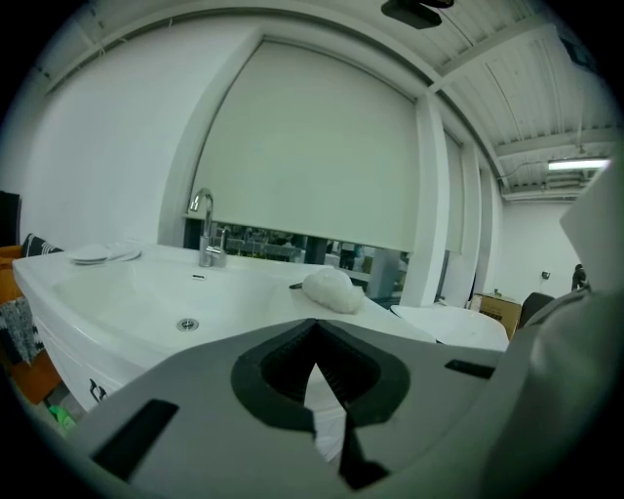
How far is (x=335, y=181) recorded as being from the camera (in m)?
0.801

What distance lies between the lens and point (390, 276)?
4.526 feet

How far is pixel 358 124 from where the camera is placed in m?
0.807

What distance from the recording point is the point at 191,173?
0.575m

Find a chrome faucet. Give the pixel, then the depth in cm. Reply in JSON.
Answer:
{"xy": [205, 230], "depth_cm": 43.3}

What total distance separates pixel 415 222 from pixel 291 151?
41.00 inches

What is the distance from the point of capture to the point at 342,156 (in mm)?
798

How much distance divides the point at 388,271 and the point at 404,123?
1392mm

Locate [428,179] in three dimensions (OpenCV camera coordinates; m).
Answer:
(0.928, -0.542, 0.955)

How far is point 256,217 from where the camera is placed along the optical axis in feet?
2.305

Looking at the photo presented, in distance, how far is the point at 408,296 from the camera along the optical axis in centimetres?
103.9

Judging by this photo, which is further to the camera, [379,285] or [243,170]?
[379,285]

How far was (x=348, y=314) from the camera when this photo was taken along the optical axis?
32.8cm

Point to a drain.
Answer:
(187, 324)

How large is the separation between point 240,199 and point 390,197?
0.941 metres

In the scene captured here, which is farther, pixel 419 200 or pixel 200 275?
pixel 419 200

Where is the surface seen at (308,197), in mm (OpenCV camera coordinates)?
(-29, -265, 767)

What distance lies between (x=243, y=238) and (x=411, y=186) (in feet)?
4.881

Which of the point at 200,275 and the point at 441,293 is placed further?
the point at 441,293
